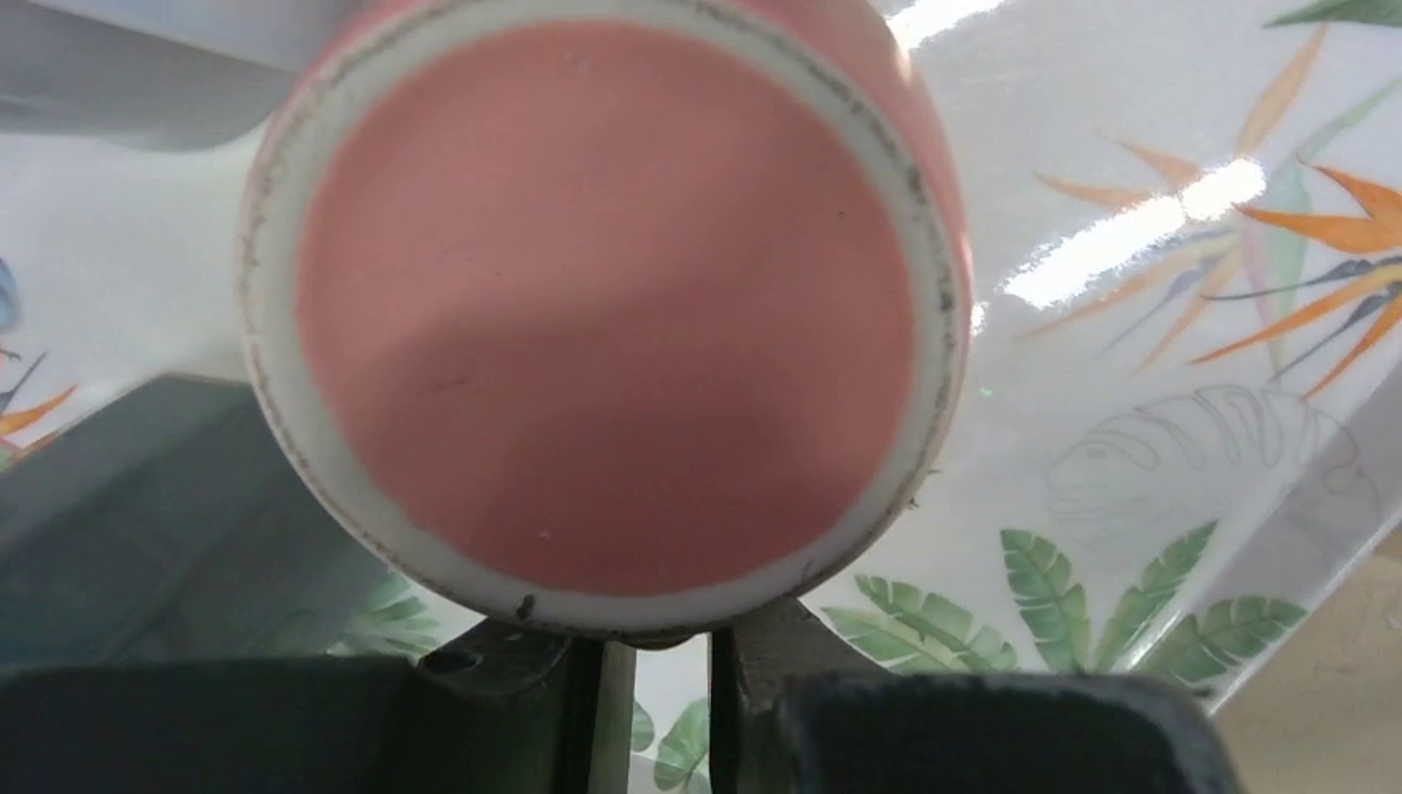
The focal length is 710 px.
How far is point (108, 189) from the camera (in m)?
0.160
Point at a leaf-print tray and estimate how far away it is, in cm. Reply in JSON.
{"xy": [1161, 495], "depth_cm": 17.8}
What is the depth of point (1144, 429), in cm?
17.0
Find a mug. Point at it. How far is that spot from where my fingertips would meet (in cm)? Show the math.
Where the fingertips would meet: pixel (673, 520), depth ~ 14.8 cm
Mug: pixel (605, 298), depth ~ 7.6 cm
Forward = object depth - fingertip depth = 7.6 - 14.8 = -7.2 cm
Right of the fingertips ~ -0.3 cm
Down from the fingertips ~ -3.5 cm
Total distance = sqrt(forward**2 + right**2 + down**2) = sqrt((-7.2)**2 + (-0.3)**2 + (-3.5)**2) = 8.0 cm
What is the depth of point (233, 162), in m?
0.155
